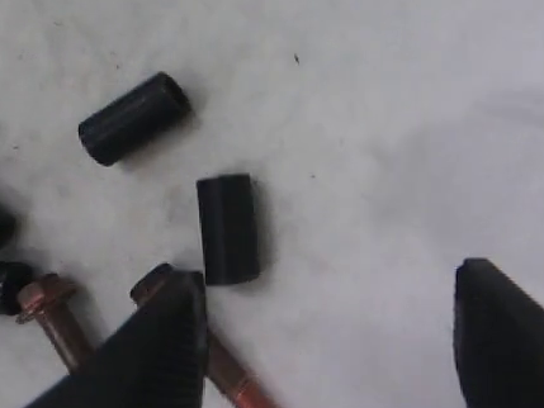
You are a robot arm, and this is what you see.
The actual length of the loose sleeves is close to 33 mm.
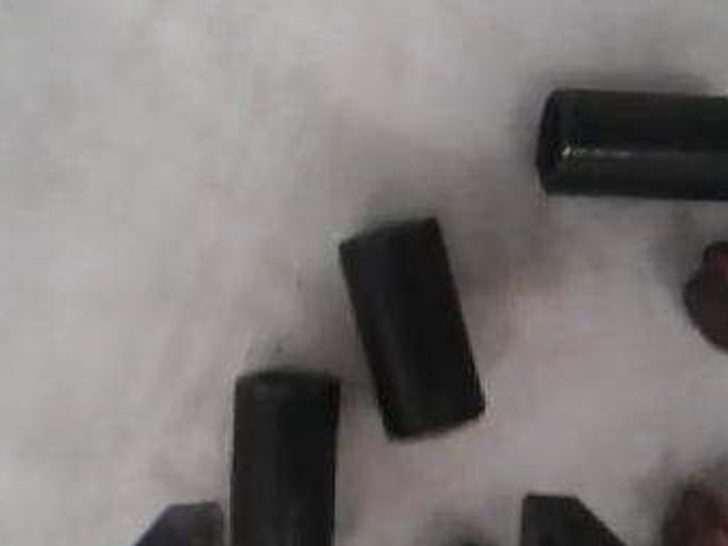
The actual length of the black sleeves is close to 35 mm.
